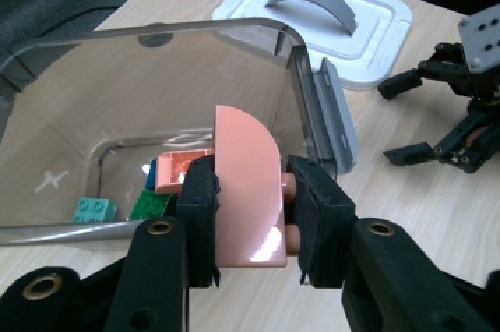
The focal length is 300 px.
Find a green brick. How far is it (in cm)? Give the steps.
Pixel: (95, 209)
Opposite edges: (76, 209), (116, 209)
Apparent size = 116 − 76 = 40 px
Actual size ≈ 3.7 cm
Distance from the camera = focal length × actual size ÷ apparent size = 300 × 3.7 ÷ 40 = 27.8 cm
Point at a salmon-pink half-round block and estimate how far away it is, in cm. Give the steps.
Pixel: (249, 215)
Opposite edges: (221, 186), (281, 186)
Apparent size = 281 − 221 = 60 px
Actual size ≈ 1.9 cm
Distance from the camera = focal length × actual size ÷ apparent size = 300 × 1.9 ÷ 60 = 9.5 cm
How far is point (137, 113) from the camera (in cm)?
32.2
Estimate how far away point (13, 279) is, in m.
0.284
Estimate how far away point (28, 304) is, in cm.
5.2
